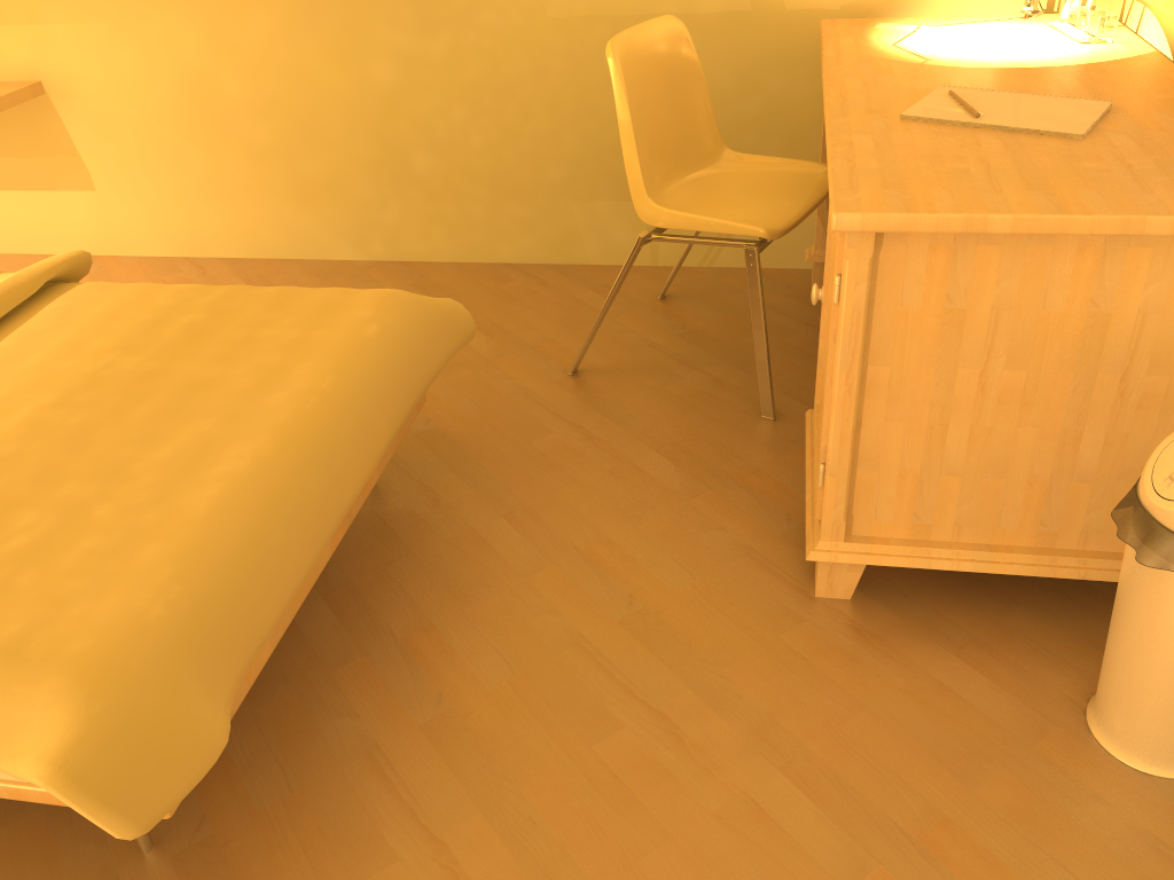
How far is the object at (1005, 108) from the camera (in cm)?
177.0
